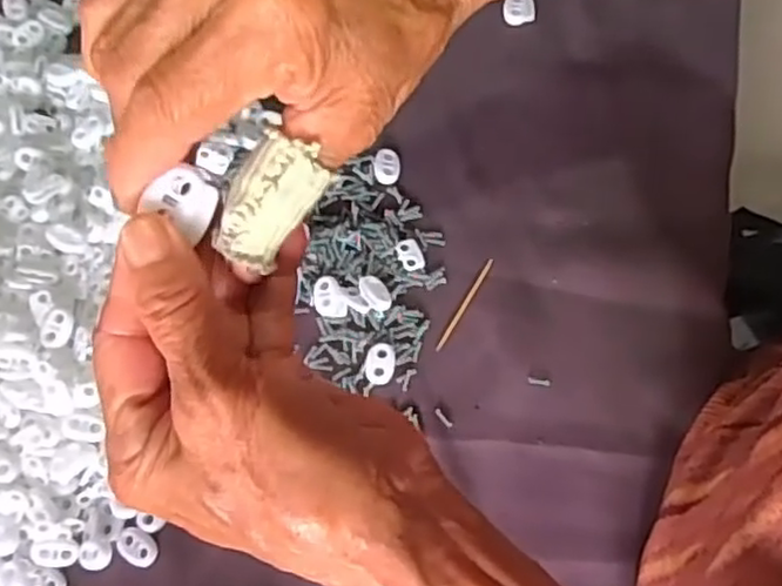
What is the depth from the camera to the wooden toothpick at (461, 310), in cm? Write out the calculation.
Opposite edges: (492, 259), (437, 351)
True size parallel to the image plane ≈ 6.0 cm
Size in pixels = sqrt((492 - 437)^2 + (351 - 259)^2) = 107 px
Focal length ≈ 780 px
Depth = focal length * true size / size in pixels = 780 * 6.0 / 107 = 43.7 cm
